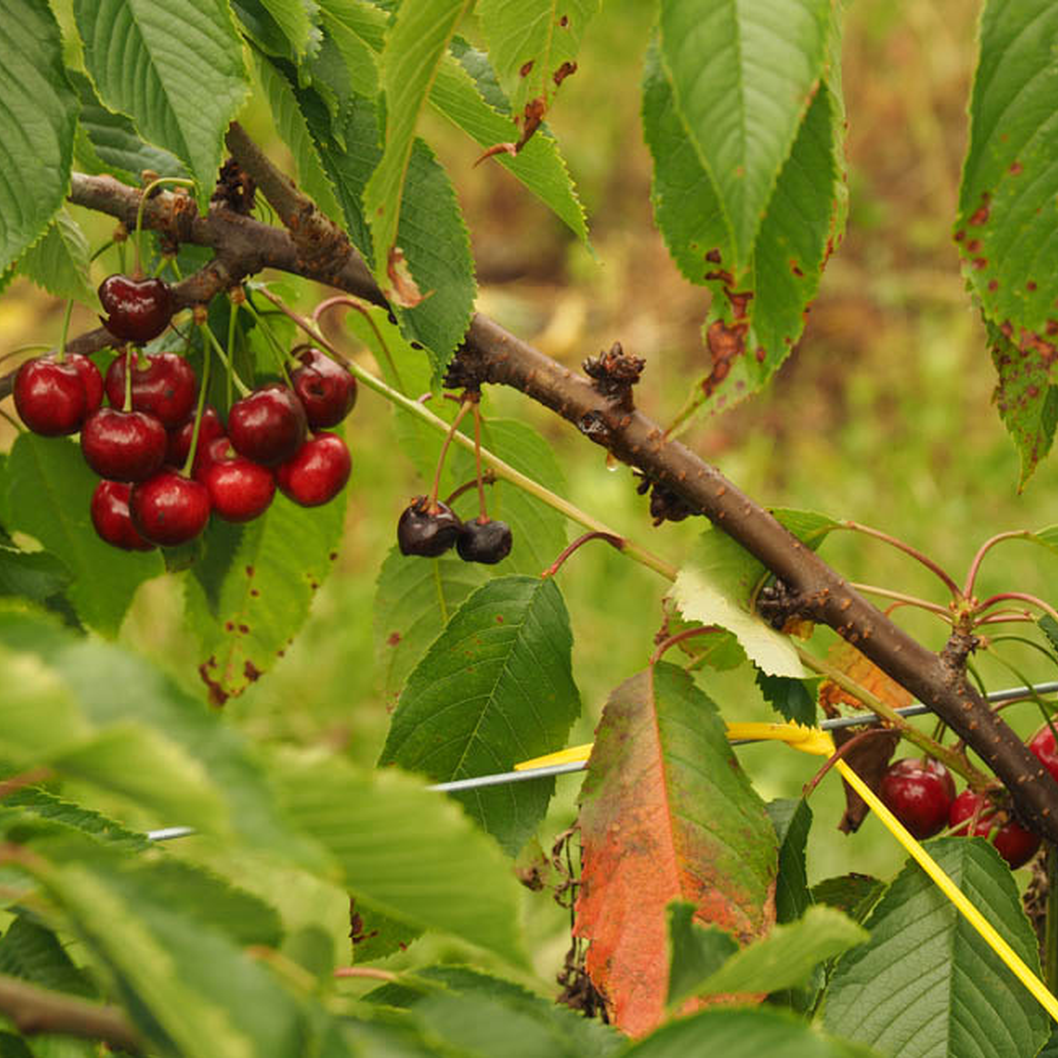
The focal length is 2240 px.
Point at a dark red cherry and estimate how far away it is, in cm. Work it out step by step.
Location: (155, 386)
Edge pixels: (106, 375), (196, 396)
Apparent size = √((196 - 106)² + (396 - 375)²) = 92 px
Physical size ≈ 2.5 cm
Depth = focal length · physical size / apparent size = 2240 · 2.5 / 92 = 60.9 cm
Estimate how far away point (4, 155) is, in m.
0.526
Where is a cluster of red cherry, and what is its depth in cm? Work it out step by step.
Location: (163, 428)
Edge pixels: (13, 389), (349, 467)
Apparent size = √((349 - 13)² + (467 - 389)²) = 345 px
Physical size ≈ 9.4 cm
Depth = focal length · physical size / apparent size = 2240 · 9.4 / 345 = 61.0 cm
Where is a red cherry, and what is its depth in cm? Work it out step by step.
Location: (988, 822)
Edge pixels: (954, 801), (1034, 855)
Apparent size = √((1034 - 954)² + (855 - 801)²) = 97 px
Physical size ≈ 2.6 cm
Depth = focal length · physical size / apparent size = 2240 · 2.6 / 97 = 60.0 cm
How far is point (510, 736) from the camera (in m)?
0.556
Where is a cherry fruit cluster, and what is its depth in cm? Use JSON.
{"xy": [969, 806], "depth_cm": 60.0}
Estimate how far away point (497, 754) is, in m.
0.557
